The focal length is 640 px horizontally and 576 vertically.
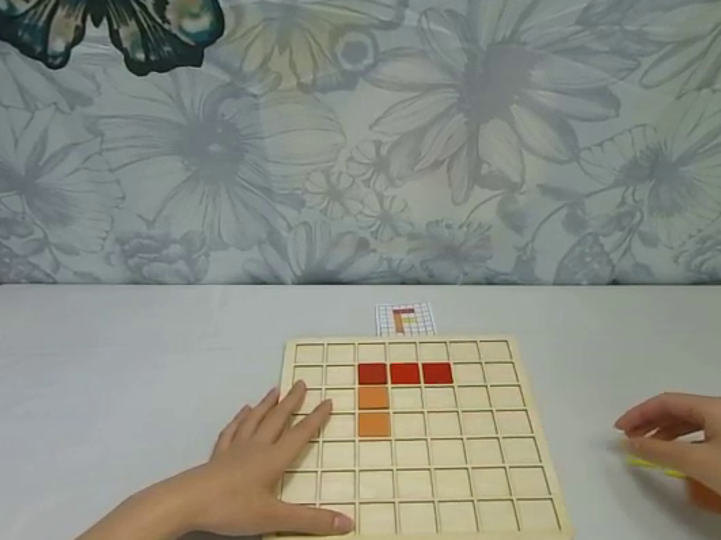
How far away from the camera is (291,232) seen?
66.6 centimetres

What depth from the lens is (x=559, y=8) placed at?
0.496 meters

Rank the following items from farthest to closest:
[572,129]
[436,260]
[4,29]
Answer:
[436,260]
[572,129]
[4,29]

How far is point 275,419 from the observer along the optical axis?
1.748 feet

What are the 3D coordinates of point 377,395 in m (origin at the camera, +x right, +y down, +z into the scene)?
(0.015, 0.123, 0.564)

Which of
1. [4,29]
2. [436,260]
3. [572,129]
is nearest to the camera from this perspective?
[4,29]

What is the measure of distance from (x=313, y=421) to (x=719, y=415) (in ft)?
0.988

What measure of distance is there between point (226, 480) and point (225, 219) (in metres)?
0.306

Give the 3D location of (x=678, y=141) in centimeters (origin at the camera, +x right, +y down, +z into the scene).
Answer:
(28.8, -13.0, 56.6)

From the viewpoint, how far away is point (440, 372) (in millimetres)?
583

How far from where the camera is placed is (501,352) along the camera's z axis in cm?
60.1

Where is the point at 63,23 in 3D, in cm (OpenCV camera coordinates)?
(-22.9, -21.2, 48.9)

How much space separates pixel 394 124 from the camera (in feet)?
1.893

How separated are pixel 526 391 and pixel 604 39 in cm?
33.7

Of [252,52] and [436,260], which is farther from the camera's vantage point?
[436,260]

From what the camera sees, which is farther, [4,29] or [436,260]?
[436,260]

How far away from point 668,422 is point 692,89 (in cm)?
30.7

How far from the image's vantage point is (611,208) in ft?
2.004

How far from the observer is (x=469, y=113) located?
0.549 metres

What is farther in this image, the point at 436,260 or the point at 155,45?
the point at 436,260

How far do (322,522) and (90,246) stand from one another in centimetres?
40.4

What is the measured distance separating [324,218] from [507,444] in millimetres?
302

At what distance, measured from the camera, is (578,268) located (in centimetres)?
66.7
